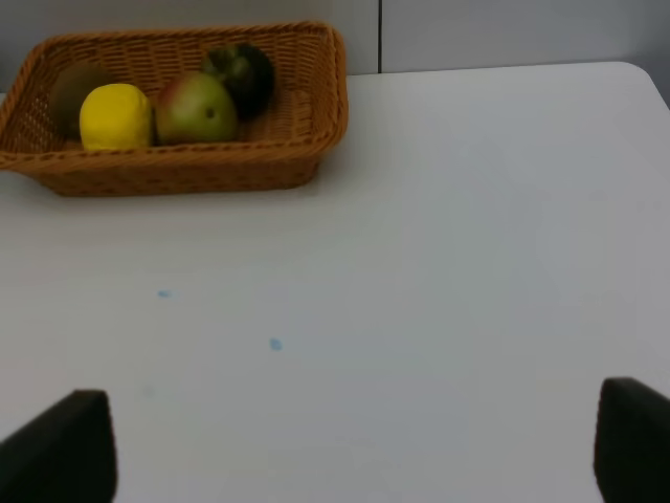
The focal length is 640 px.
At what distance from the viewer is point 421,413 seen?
0.415 metres

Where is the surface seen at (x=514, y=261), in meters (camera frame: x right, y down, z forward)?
(0.137, 0.006, 0.497)

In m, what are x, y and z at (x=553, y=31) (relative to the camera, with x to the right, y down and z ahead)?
(0.215, -0.222, 0.643)

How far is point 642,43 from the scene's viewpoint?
65.6 centimetres

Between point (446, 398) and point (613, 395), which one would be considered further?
point (446, 398)

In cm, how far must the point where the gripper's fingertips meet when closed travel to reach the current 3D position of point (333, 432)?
29.9

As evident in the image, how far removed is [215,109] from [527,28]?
1.065 ft

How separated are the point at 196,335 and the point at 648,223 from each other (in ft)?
1.207

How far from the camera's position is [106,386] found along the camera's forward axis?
1.419 ft

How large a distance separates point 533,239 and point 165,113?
31.9 centimetres

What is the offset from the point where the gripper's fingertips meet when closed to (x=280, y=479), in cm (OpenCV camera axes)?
(-3.8, 10.7, 26.8)

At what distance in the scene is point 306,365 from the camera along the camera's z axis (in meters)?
0.440

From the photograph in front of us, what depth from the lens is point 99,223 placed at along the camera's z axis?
534mm

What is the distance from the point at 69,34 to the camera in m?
0.618

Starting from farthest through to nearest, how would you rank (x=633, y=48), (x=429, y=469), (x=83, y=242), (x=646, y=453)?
(x=633, y=48) > (x=83, y=242) > (x=429, y=469) > (x=646, y=453)

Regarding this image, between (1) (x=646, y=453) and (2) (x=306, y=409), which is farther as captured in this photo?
(2) (x=306, y=409)

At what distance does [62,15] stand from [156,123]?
181 mm

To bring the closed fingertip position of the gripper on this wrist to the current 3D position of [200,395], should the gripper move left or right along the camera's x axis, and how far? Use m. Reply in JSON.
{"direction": "left", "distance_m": 0.094}

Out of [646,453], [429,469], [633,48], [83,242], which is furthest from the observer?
[633,48]

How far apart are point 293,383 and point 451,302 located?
5.20 inches

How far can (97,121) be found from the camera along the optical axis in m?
0.524

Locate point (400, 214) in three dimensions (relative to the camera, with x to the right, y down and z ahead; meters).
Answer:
(0.052, -0.033, 0.535)

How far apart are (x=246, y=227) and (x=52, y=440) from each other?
435 mm

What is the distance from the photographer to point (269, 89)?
59.9cm

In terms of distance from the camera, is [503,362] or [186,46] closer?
[503,362]

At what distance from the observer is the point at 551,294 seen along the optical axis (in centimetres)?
47.5

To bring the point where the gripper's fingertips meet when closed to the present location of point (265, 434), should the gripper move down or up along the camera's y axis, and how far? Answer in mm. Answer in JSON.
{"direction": "down", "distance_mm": 85}
